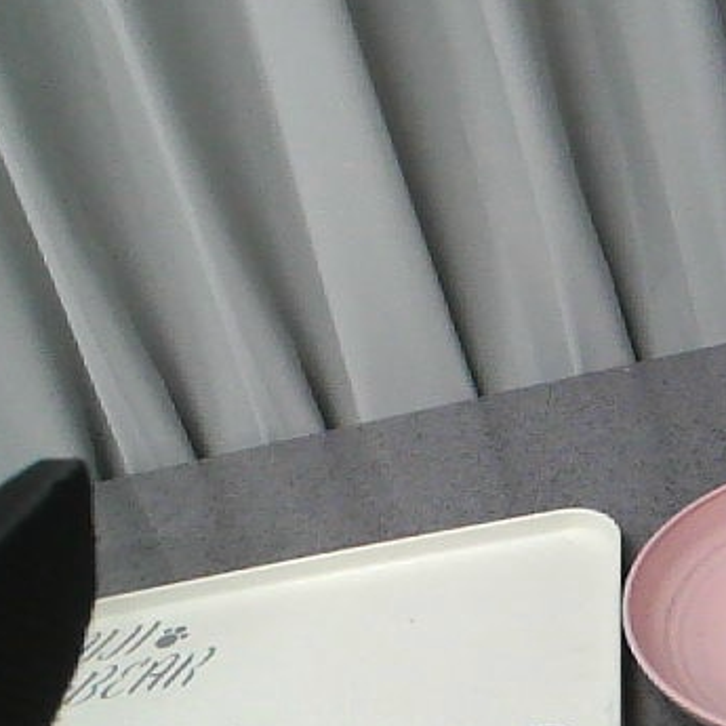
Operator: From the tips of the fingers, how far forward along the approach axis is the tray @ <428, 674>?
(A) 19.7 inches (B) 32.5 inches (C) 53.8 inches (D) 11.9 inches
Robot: D
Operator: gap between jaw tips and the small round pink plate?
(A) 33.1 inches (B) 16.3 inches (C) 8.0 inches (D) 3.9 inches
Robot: B
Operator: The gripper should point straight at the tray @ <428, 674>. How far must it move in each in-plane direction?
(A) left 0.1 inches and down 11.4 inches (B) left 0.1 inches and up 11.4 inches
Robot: A
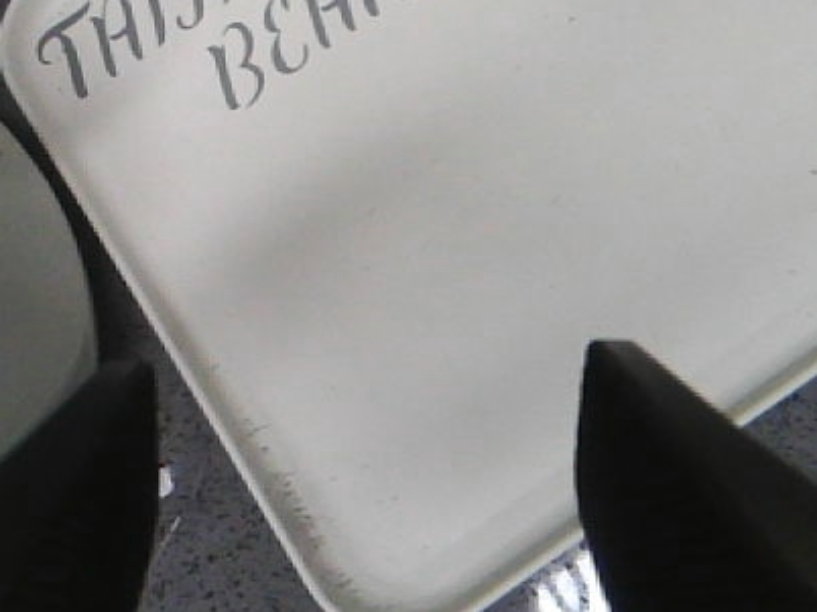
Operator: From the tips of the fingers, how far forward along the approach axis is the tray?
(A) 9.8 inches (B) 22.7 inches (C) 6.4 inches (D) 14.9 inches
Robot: A
